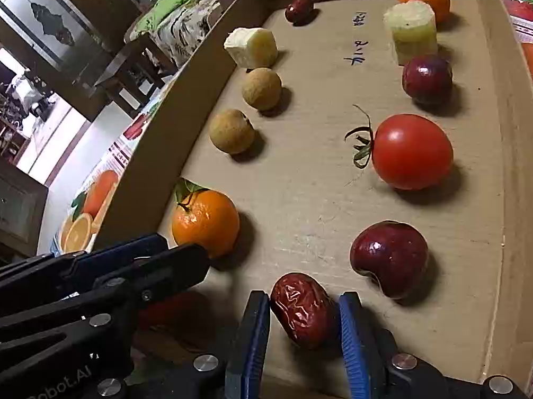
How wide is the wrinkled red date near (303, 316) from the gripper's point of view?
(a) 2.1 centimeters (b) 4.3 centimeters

a

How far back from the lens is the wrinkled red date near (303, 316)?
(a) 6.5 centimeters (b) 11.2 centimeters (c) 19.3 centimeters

b

